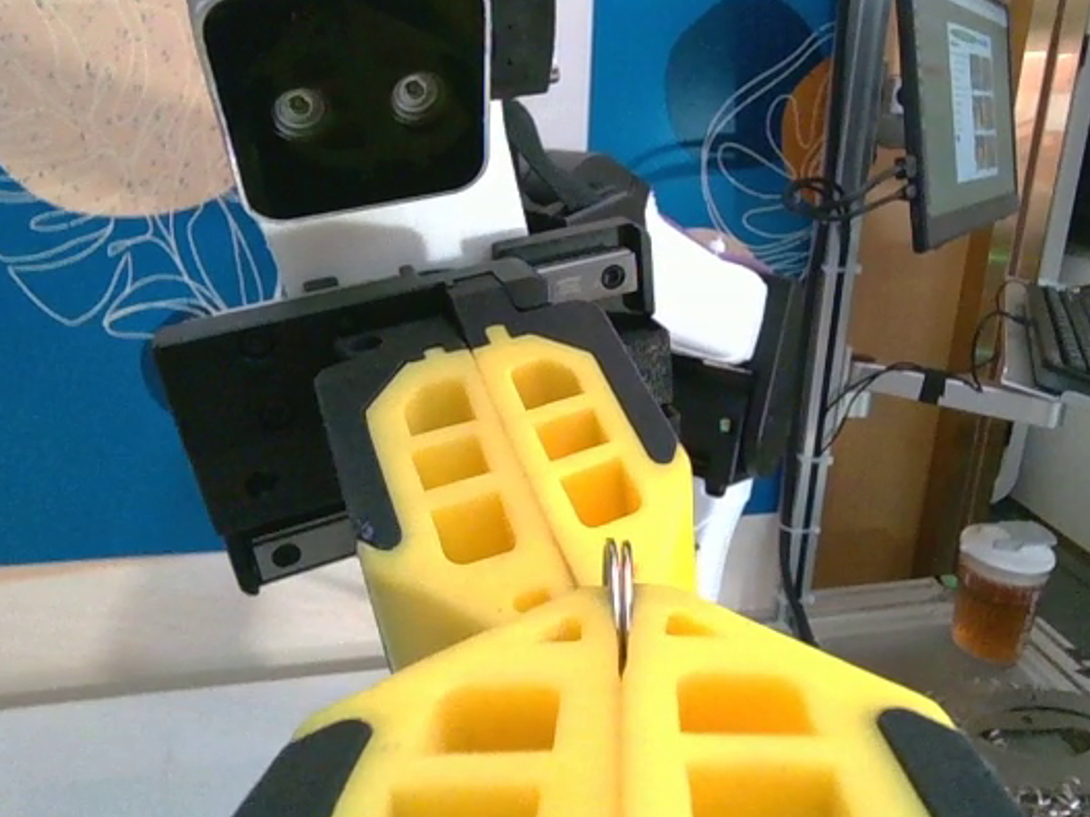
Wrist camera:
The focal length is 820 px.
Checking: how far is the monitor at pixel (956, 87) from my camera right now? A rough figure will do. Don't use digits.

Sixty-nine centimetres

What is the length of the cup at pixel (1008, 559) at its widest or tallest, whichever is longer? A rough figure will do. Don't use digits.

Fifteen centimetres

